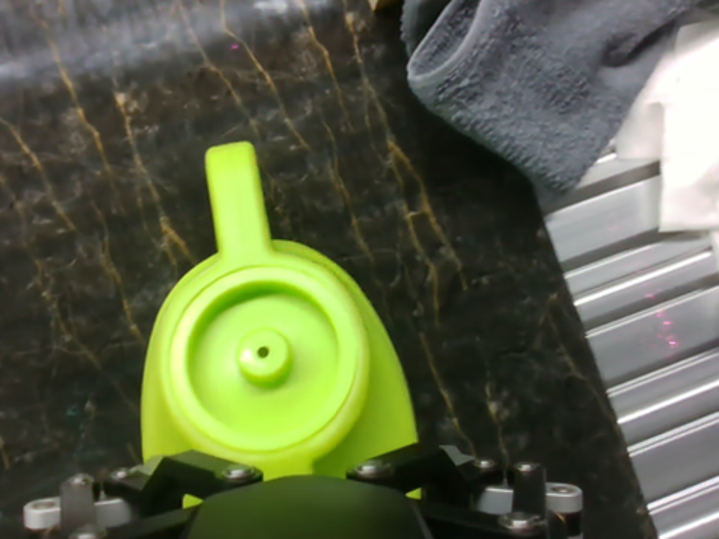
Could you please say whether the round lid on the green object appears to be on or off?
On, seemingly closed

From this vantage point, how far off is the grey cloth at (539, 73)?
~39.4 centimetres

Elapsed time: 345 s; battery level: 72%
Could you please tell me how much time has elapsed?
The elapsed time is 345 s.

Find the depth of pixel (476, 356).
~43.1 centimetres

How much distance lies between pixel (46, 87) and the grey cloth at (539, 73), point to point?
~28.7 centimetres

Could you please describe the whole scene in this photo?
A bright lime-green teapot-like object with a round lid is seen from above on a dark, marbled surface with golden-brown veins. A grey cloth lies at the upper right, next to something white and a ridged, silvery metallic surface. Black and metal parts of a gripper are visible along the bottom edge.

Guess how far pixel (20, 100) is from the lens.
~39.3 centimetres

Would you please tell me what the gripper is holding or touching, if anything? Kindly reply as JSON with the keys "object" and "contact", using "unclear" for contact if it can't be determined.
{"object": "lime-green teapot-like object", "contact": "unclear"}

